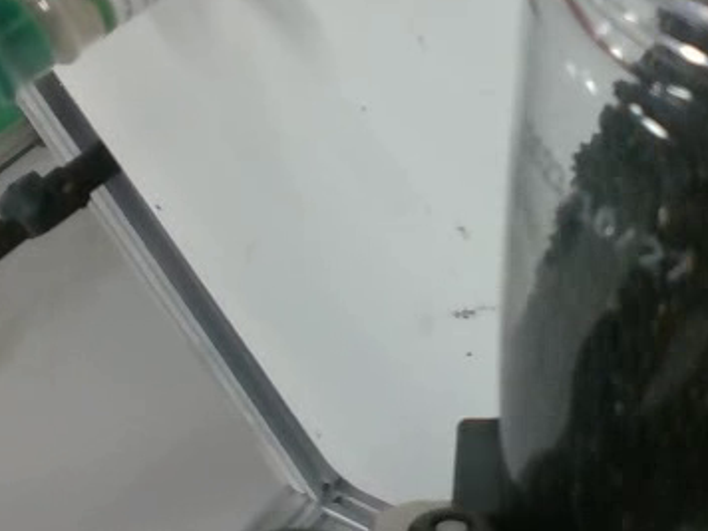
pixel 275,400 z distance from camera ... 41.0 inches.
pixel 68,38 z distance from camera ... 17.1 inches.
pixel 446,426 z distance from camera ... 25.2 inches.
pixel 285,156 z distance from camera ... 21.9 inches.
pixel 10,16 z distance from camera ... 16.7 inches.
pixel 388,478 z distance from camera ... 30.3 inches.
